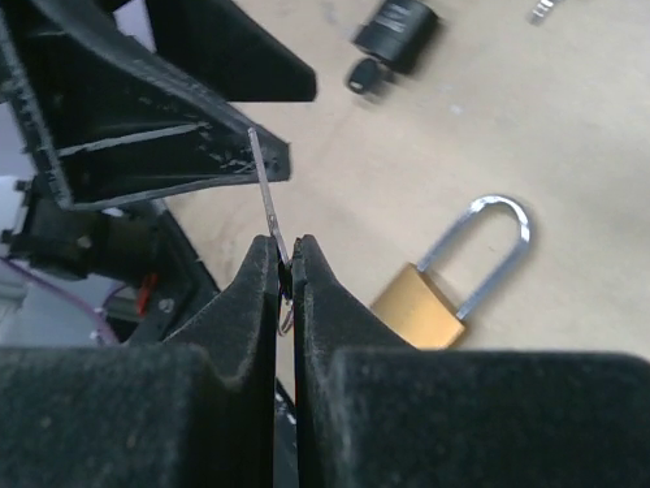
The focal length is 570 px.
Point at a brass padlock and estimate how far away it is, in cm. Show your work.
Location: (414, 309)
Edge pixels: (433, 247), (488, 294)
Size in pixels = sqrt((488 - 433)**2 + (294 - 247)**2) = 72 px
Actual size ~ 4.5 cm
Depth = focal length * actual size / size in pixels = 570 * 4.5 / 72 = 35.6 cm
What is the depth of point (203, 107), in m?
0.188
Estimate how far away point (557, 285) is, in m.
0.293
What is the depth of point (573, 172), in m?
0.305
